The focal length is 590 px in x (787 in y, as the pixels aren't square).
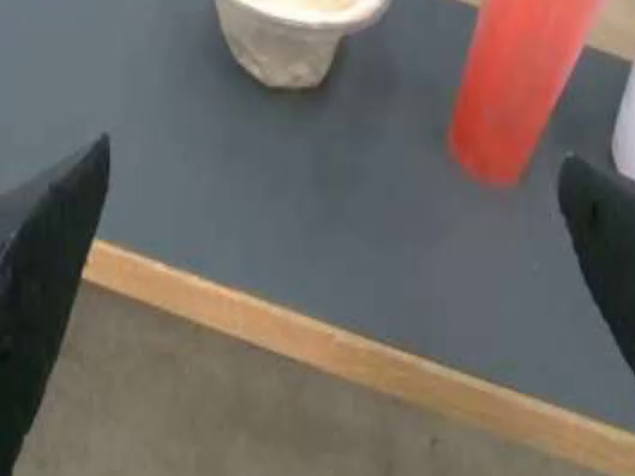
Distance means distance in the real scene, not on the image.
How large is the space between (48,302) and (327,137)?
0.296m

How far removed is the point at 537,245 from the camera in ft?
1.215

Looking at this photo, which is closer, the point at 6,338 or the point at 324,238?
the point at 6,338

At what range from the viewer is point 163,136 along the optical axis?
0.347m

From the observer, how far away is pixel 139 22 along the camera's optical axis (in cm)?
42.0

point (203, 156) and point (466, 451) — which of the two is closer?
point (203, 156)

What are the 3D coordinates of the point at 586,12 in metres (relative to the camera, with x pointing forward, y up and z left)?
(0.336, 0.097, -0.154)

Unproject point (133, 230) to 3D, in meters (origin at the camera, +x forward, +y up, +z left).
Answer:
(0.297, 0.003, 0.095)

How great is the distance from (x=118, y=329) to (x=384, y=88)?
0.973m

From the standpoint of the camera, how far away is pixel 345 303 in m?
0.302

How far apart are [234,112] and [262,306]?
5.07 inches

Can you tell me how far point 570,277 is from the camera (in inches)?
14.10

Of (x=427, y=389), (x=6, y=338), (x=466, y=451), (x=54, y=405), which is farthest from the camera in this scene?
(x=466, y=451)

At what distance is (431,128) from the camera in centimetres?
42.5

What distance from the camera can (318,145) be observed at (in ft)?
1.246

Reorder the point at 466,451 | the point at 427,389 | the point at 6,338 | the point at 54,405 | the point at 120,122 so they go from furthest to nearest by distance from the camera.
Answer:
the point at 466,451
the point at 54,405
the point at 120,122
the point at 427,389
the point at 6,338

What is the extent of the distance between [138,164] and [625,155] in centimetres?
34.5

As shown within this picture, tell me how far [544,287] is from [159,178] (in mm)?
226

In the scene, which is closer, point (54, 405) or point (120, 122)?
point (120, 122)

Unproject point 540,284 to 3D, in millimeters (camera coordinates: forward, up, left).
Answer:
(346, -20, -128)

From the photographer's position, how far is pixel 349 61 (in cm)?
45.9

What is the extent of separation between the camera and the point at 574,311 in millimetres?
341

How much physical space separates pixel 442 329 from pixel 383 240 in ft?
0.174
